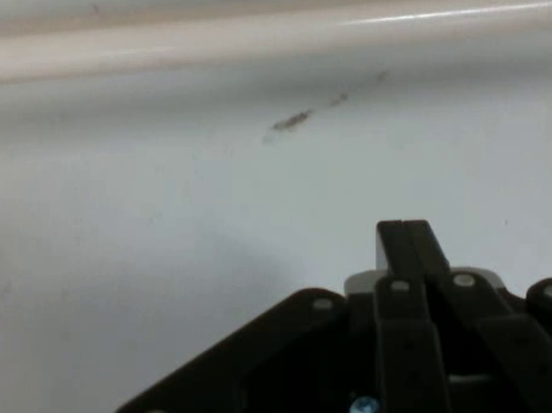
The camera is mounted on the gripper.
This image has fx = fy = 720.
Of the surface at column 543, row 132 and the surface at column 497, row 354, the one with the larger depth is the surface at column 543, row 132.
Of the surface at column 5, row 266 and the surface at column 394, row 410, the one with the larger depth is the surface at column 5, row 266.
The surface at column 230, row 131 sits 31 centimetres from the camera.
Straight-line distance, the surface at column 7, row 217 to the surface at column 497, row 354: 23 centimetres.
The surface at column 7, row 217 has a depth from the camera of 30 centimetres.
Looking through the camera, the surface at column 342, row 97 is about 31 centimetres away.
